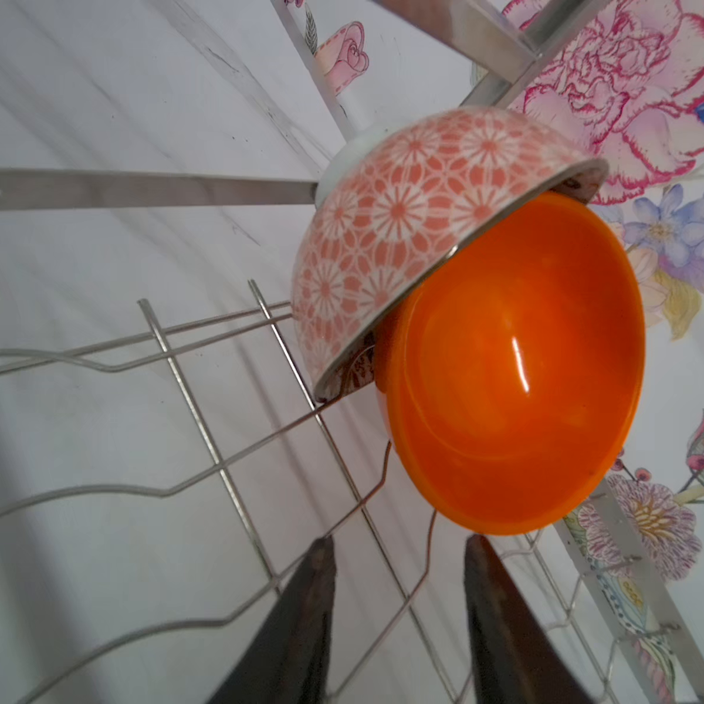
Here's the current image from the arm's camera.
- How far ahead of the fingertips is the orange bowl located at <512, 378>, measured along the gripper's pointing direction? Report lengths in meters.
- approximately 0.070 meters
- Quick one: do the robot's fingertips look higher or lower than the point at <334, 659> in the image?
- higher
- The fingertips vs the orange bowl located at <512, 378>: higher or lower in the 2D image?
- lower
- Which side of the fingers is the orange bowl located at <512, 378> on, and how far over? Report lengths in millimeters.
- 44 millimeters right
